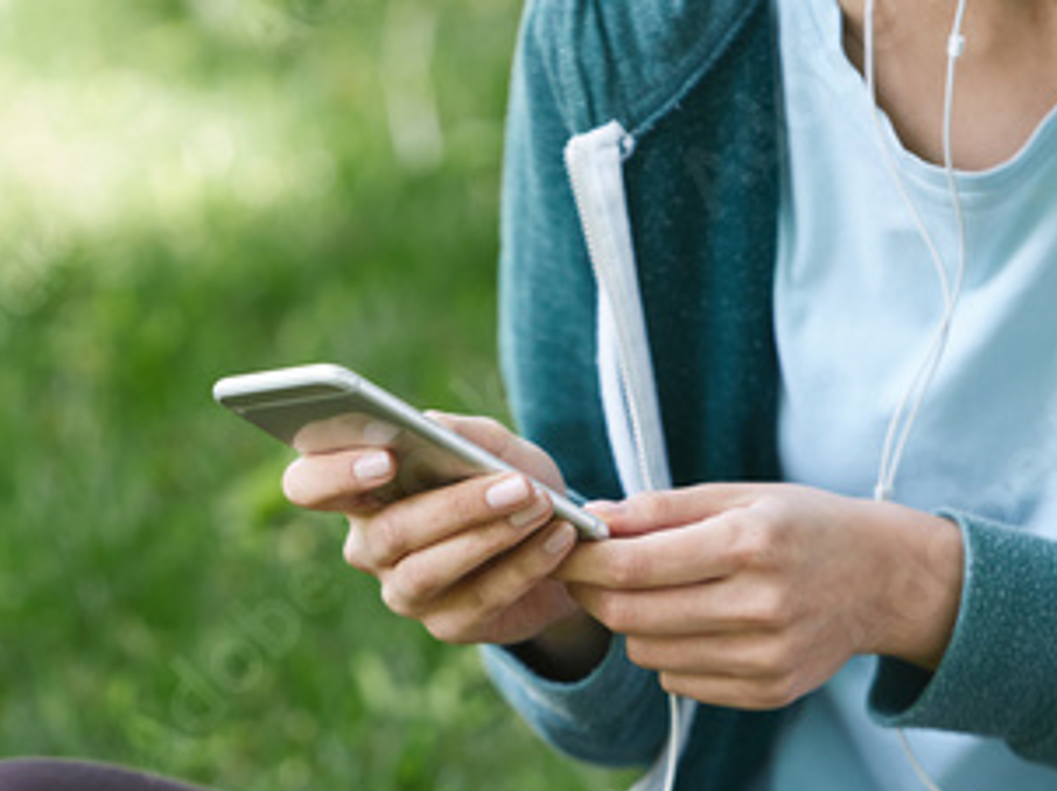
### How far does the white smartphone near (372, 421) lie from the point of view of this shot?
Maybe 1.080 metres.

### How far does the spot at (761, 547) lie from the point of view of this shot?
Maybe 1.085 metres.

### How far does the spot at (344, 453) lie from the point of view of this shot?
Maybe 1.108 metres.

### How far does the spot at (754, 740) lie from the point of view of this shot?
Maybe 1.290 metres.

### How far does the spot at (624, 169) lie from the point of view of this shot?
Maybe 1.215 metres.

